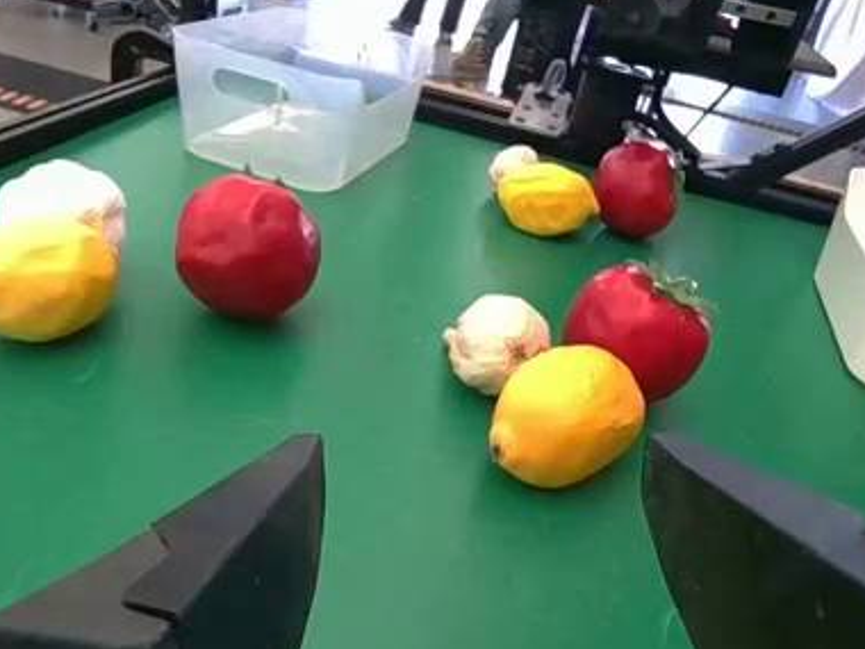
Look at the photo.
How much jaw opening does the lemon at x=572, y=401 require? 6.9 cm.
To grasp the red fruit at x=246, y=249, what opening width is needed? 6.6 cm.
